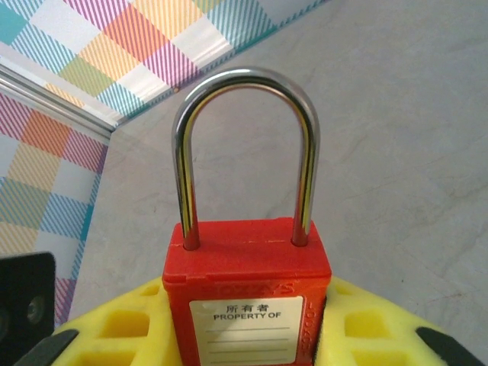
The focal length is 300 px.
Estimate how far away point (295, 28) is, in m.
0.475
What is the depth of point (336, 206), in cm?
32.5
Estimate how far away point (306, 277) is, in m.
0.071
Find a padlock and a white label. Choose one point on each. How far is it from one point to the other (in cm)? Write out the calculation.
Padlock: at (246, 285), depth ≈ 7.1 cm
White label: at (249, 332), depth ≈ 6.6 cm
Difference in the image plane ≈ 0.9 cm
Depth difference = 7.1 - 6.6 = 0.5 cm
Straight-line distance = sqrt(difference in the image plane^2 + depth difference^2) = sqrt(0.9^2 + 0.5^2) = 1.0 cm
